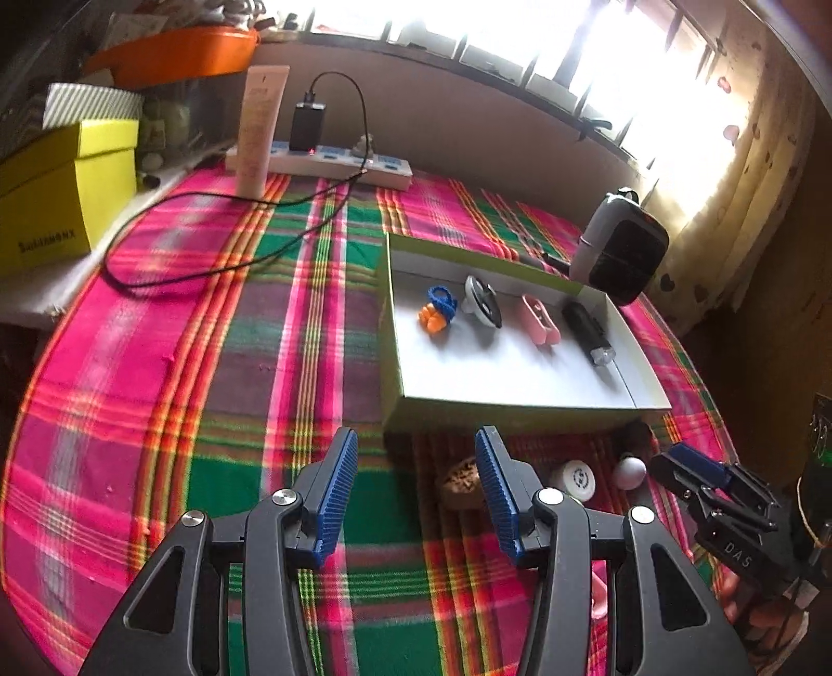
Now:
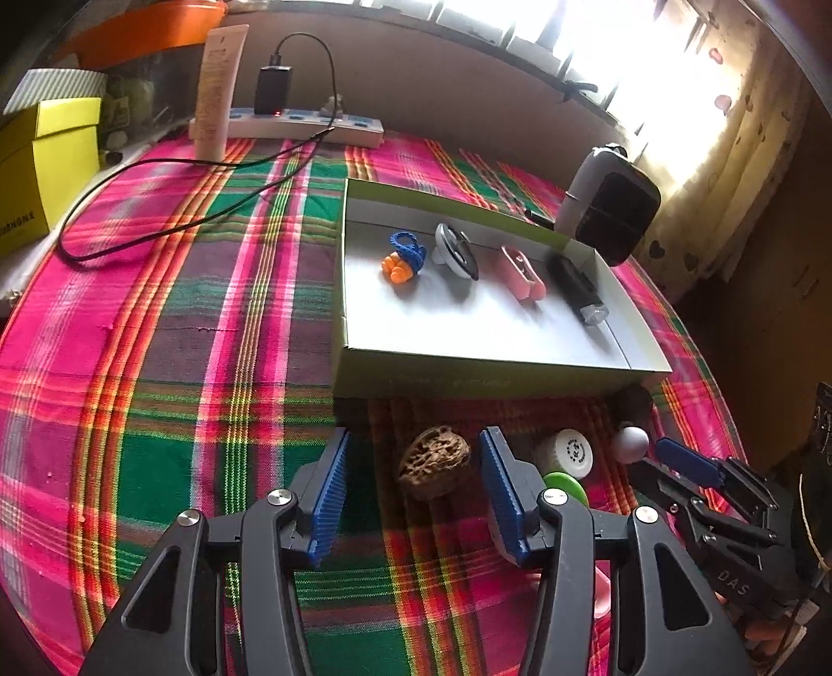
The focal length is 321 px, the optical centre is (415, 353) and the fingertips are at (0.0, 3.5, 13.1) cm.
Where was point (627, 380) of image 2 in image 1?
[631, 417]
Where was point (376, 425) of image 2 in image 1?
[419, 457]
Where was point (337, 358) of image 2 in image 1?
[386, 398]
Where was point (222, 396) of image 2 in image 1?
[286, 428]
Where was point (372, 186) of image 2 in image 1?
[409, 240]
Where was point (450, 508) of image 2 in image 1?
[478, 524]
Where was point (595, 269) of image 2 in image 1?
[605, 313]
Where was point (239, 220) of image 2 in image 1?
[287, 263]
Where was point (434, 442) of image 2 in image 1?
[469, 471]
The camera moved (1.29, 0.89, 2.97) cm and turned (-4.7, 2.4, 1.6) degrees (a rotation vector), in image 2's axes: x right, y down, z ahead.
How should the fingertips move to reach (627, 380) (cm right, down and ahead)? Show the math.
Match in image 1: (631, 417)
Lens distortion: too large to triangulate
Depth by eye ~ 17.6 cm
Right of the camera ~ 13.8 cm
Down from the camera ~ 1.8 cm
Offset = (right, down, depth) - fingertips = (13.8, 1.8, 17.6) - (0.0, 3.5, 13.1) = (13.8, -1.7, 4.5) cm
Would the fingertips close on that exact spot? no
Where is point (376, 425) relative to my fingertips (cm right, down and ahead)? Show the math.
Match in image 1: (419, 457)
Lens distortion: small
Corrected for the turn = (419, 457) rotated by (4.7, -2.4, -1.6) degrees = (408, 429)
Disparity in x = 408 - 376 = 32 px
Pixels from centre = 408 - 415 = -7 px
Depth = (focal length * move right - pixels from centre * move ahead) / disparity = (321 * 1.29 - (-7) * 2.97) / 32 = (414.09 - (-20.79)) / 32 = 434.88 / 32 = 13.6 cm
Right of the camera = (x - centre x) * depth / focal length = (376 - 415) * 13.6 / 321 = -1.7 cm
Down from the camera = (y - centre y) * depth / focal length = (425 - 353) * 13.6 / 321 = 3.1 cm
Offset = (right, down, depth) - fingertips = (-1.7, 3.1, 13.6) - (0.0, 3.5, 13.1) = (-1.7, -0.4, 0.5) cm
Would the fingertips close on that exact spot? maybe
